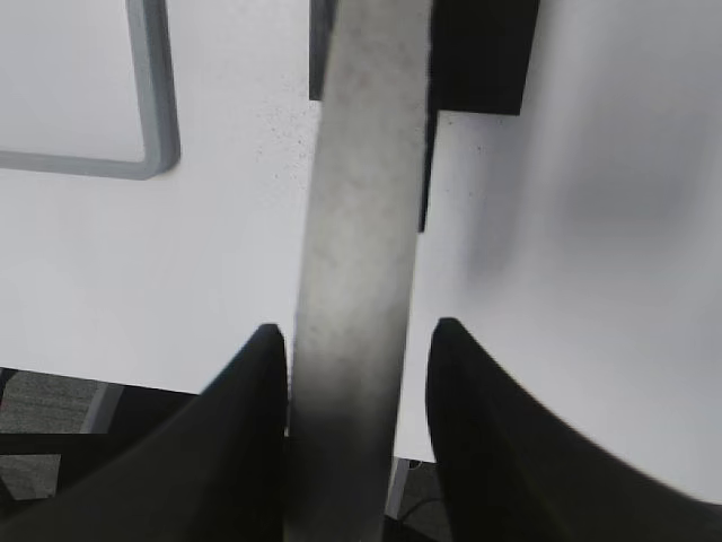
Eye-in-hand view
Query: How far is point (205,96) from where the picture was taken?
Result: Roughly 21.4 centimetres
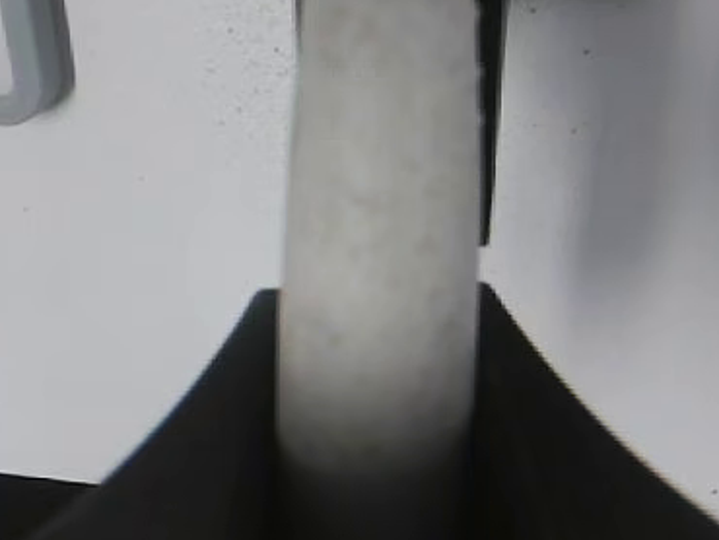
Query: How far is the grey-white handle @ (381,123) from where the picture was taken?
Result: Roughly 8.7 centimetres
